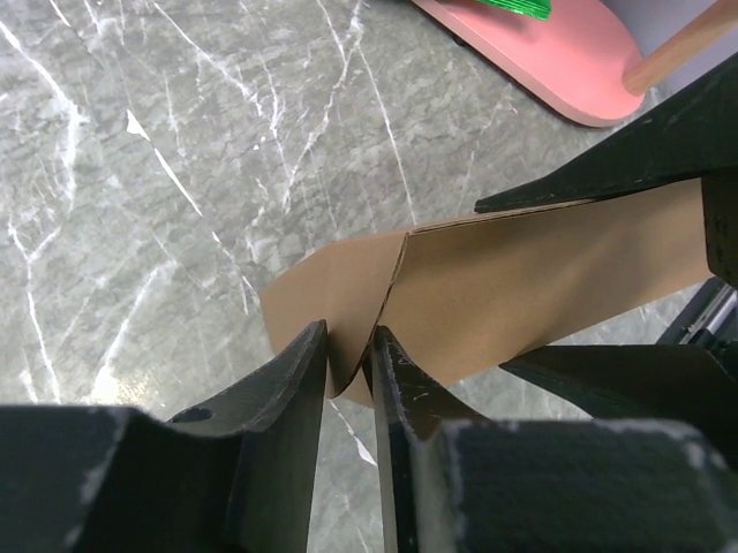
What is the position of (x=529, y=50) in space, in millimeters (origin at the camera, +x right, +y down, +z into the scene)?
(170, -240, 468)

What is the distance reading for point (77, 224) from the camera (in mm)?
309

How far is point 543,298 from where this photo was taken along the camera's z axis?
0.191 metres

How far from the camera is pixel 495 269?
181mm

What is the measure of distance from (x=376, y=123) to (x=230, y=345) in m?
0.236

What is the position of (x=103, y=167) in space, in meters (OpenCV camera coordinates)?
(-0.192, -0.081, 0.325)

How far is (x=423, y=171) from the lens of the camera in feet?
1.369

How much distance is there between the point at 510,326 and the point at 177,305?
0.766ft

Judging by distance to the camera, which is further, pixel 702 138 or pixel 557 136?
pixel 557 136

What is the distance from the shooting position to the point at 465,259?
0.175m

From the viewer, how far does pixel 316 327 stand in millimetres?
155

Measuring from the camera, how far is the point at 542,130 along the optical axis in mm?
482

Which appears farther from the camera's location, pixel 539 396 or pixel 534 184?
pixel 539 396

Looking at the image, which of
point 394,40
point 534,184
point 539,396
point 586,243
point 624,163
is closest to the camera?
point 624,163

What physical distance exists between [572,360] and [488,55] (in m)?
0.393

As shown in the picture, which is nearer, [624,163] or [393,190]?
[624,163]

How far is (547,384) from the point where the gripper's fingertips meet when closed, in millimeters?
80

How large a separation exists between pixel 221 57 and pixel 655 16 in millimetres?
571

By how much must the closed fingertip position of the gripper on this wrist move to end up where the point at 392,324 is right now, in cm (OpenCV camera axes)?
(1.5, -0.1, 1.6)

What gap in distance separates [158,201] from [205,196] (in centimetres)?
3.4

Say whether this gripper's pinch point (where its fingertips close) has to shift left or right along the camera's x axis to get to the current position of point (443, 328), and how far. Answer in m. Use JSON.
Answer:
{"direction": "right", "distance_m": 0.035}

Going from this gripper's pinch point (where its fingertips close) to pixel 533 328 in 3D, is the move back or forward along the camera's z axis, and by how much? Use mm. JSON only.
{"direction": "forward", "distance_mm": 41}

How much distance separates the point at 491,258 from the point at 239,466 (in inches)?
5.31

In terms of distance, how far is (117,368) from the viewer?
294 millimetres

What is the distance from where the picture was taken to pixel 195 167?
1.140 feet

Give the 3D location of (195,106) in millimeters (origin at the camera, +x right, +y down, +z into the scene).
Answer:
(-138, -139, 361)

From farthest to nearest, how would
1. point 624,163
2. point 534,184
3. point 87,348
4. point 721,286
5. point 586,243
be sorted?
point 721,286 → point 87,348 → point 586,243 → point 534,184 → point 624,163
